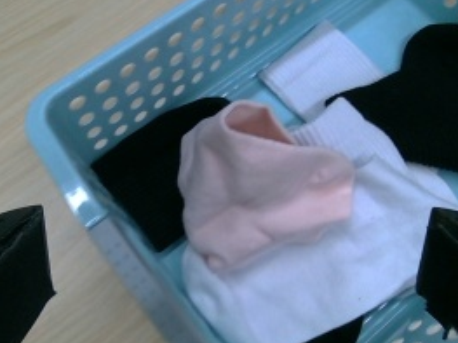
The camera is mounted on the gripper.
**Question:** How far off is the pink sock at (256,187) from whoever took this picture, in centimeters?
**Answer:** Depth: 18.6 centimeters.

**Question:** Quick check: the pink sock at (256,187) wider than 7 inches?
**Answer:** no

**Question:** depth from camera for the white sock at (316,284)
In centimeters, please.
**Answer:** Close to 21.8 centimeters.

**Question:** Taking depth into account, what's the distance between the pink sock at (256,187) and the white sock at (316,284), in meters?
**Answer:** Approximately 0.075 meters.

